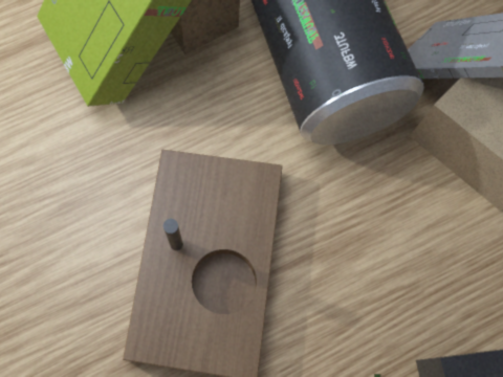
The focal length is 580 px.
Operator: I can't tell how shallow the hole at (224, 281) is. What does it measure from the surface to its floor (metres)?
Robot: 0.01
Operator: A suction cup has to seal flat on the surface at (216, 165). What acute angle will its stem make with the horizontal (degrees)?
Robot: 90
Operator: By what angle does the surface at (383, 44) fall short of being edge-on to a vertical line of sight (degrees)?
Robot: 70
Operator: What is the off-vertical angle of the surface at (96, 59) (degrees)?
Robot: 38
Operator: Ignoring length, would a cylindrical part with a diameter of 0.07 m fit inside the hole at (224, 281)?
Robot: no
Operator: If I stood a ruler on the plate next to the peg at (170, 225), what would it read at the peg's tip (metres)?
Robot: 0.04
